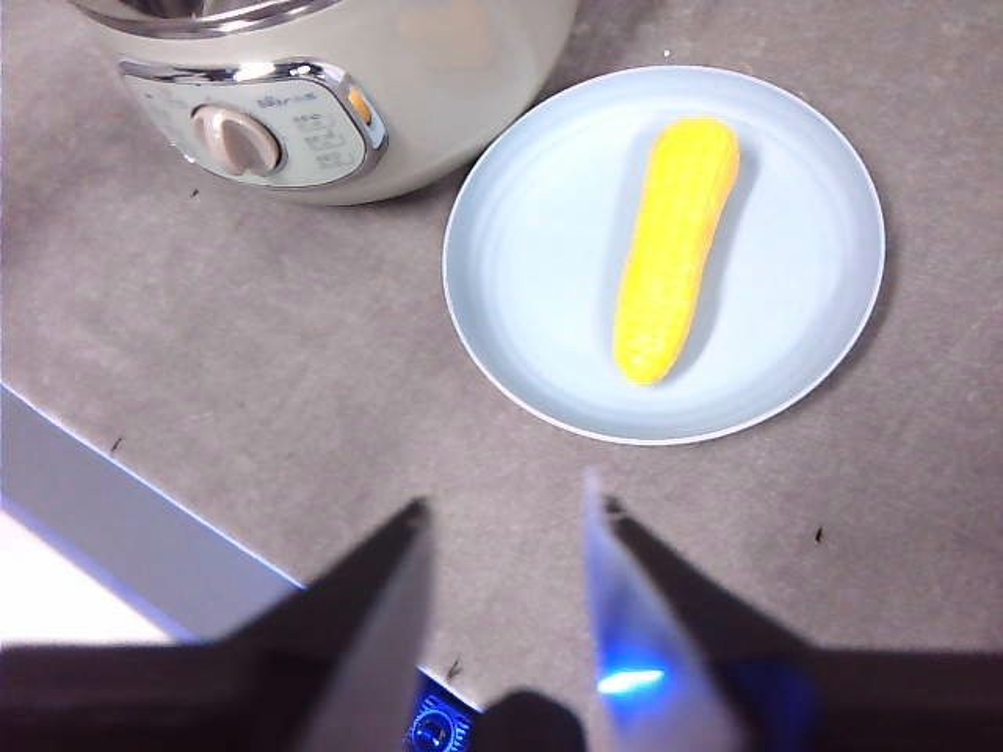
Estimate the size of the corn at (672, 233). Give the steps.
Real span ≈ 13.1 cm
Edges: (628, 380), (708, 116)
Span in pixels = √((708 − 628)² + (380 − 116)²) = 276 px
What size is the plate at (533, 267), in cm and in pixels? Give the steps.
Real span ≈ 19.9 cm
Edges: (442, 256), (884, 256)
Span in pixels = 884 − 442 = 442 px
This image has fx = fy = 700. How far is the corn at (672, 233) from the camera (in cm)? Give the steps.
Distance = focal length × real span / span in pixels = 700 × 13.1 / 276 = 33.2 cm
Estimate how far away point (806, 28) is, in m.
0.382
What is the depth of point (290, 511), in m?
0.342
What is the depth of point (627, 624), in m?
0.101
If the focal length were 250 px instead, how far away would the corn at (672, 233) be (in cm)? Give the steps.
Distance = focal length × real span / span in pixels = 250 × 13.1 / 276 = 11.9 cm
